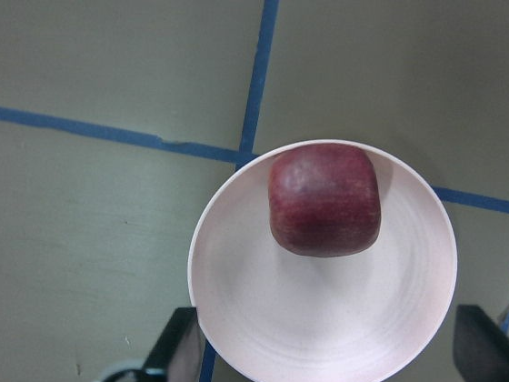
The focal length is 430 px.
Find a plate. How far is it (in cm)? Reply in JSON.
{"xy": [310, 326], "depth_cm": 34.4}
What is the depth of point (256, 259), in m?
0.327
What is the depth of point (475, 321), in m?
0.131
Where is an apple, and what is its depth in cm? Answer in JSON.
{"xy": [322, 186], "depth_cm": 25.2}
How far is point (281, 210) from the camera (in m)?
0.260
